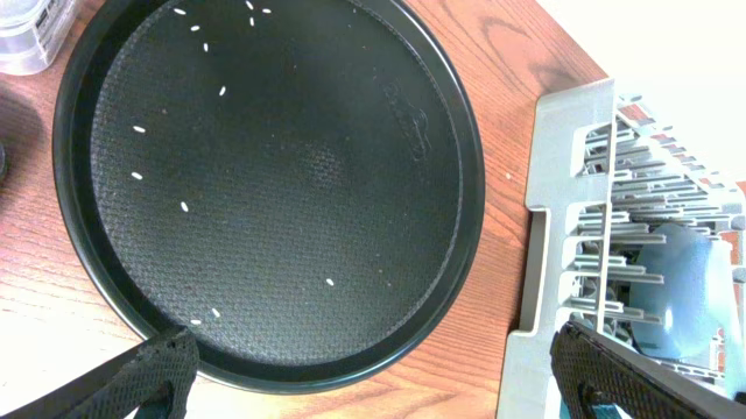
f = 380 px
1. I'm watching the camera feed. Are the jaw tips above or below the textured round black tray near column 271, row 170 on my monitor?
The jaw tips appear below the textured round black tray near column 271, row 170 in the picture.
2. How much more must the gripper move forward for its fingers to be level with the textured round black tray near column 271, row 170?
About 21.3 cm, forward only.
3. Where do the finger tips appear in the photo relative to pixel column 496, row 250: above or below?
In the photo, the finger tips are below pixel column 496, row 250.
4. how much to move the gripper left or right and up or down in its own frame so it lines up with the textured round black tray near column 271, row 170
The gripper should go 8.3 cm left and 3.1 cm down.
